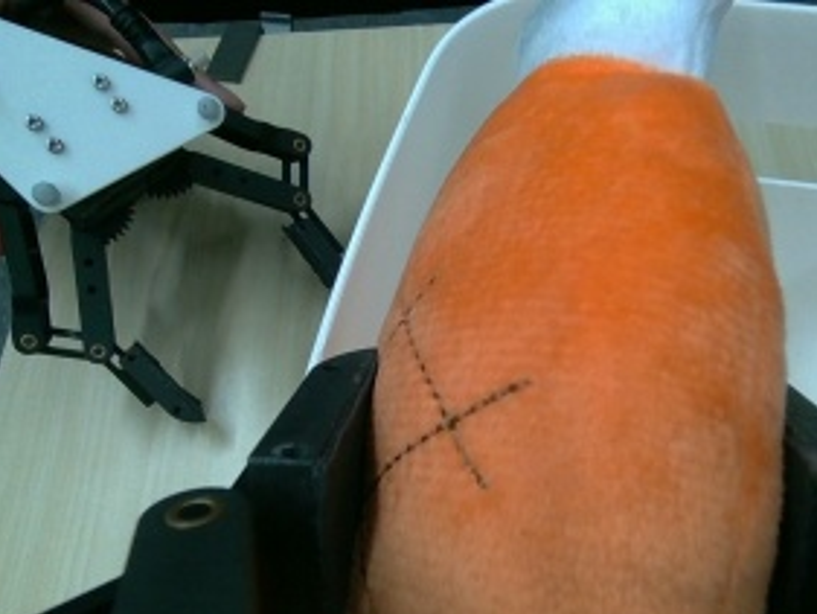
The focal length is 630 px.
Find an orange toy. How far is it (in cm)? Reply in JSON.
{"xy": [585, 362], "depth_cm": 6.6}
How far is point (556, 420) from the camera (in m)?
0.065
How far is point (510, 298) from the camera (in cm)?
7.1
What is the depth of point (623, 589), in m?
0.061
